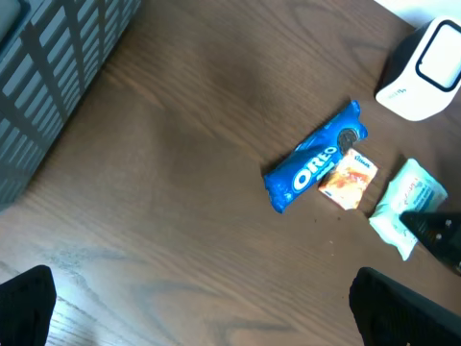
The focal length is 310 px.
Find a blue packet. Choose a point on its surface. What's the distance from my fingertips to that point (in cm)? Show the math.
Where the fingertips would meet: at (197, 284), depth ≈ 9.5 cm
Blue packet: at (317, 154), depth ≈ 41.2 cm
Forward = object depth - fingertip depth = 41.2 - 9.5 = 31.7 cm
Right of the fingertips ≈ 15.5 cm
Down from the fingertips ≈ -6.0 cm
Total distance = √(forward² + right² + down²) = √(31.7² + 15.5² + (-6.0)²) = 35.8 cm
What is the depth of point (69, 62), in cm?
25.1
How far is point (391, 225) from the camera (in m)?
0.442
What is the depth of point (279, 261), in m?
0.419
